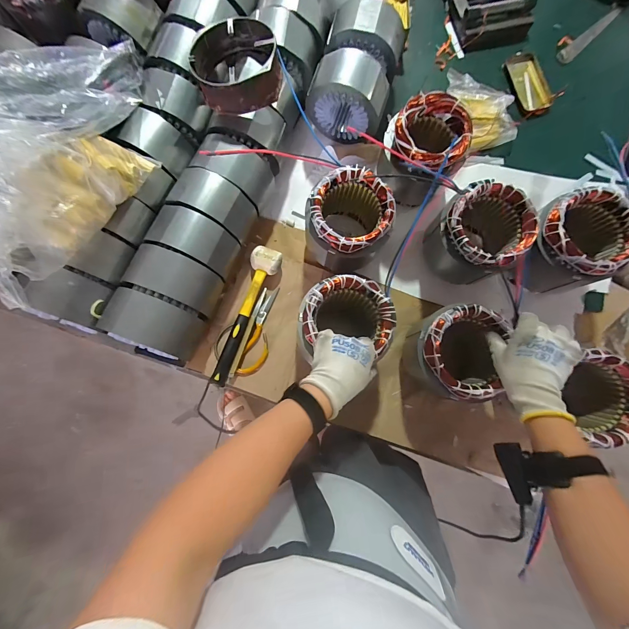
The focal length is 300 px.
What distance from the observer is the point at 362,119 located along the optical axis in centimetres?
59.7

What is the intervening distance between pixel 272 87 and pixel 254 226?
248 mm

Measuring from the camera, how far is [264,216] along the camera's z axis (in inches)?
26.30

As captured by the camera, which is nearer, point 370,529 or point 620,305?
point 370,529

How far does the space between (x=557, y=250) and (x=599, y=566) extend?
1.359 feet

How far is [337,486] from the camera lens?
14.94 inches

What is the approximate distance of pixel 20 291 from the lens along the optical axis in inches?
16.61

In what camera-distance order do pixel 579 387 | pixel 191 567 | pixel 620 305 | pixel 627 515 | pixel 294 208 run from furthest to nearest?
pixel 620 305, pixel 294 208, pixel 579 387, pixel 627 515, pixel 191 567

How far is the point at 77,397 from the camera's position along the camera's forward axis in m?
1.344

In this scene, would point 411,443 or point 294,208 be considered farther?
point 294,208

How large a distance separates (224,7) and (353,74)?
0.287 metres

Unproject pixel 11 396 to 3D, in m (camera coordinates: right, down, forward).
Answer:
(-1.402, 0.380, 1.387)

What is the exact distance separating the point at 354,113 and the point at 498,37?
451 millimetres

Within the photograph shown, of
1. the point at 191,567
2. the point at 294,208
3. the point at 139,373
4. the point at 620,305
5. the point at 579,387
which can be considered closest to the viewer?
the point at 191,567

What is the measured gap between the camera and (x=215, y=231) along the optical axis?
514 mm

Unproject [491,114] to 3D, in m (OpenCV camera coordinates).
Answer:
(0.377, -0.426, 0.637)

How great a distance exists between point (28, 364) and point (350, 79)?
183.5 cm

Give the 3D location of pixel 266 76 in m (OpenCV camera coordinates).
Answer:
(-0.079, -0.394, 0.498)

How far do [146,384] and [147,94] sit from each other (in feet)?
4.389

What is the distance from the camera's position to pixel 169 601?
200 millimetres

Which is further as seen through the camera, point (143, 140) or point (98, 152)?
point (143, 140)

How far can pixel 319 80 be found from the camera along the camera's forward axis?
56.8 centimetres

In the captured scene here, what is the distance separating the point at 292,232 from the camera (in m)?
0.666
